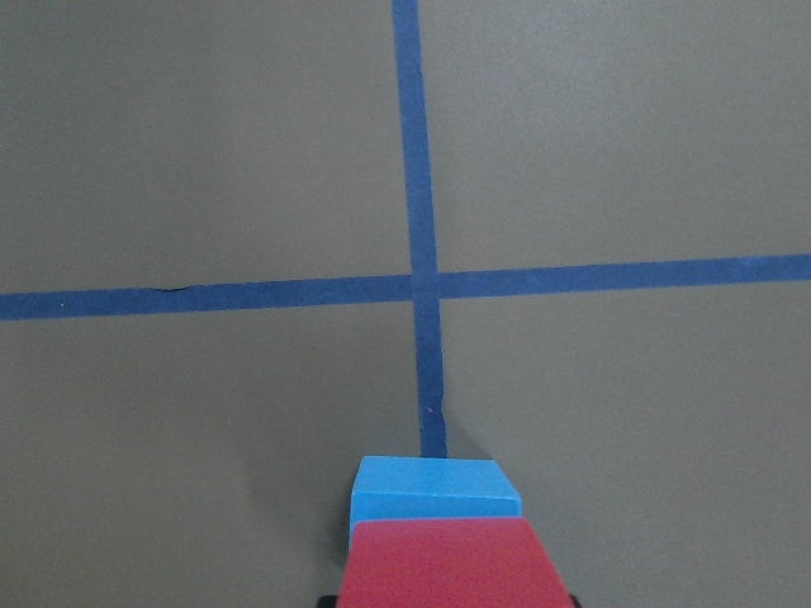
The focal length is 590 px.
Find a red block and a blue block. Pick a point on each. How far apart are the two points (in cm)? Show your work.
Red block: pixel (488, 563), depth ≈ 14.8 cm
Blue block: pixel (446, 478), depth ≈ 19.4 cm
Offset across the image ≈ 1.1 cm
Depth offset = 19.4 - 14.8 = 4.6 cm
Straight-line distance = √(offset across the image² + depth offset²) = √(1.1² + 4.6²) = 4.7 cm
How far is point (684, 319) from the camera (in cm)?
22.6
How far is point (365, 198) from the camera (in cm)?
22.7
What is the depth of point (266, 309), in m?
0.23
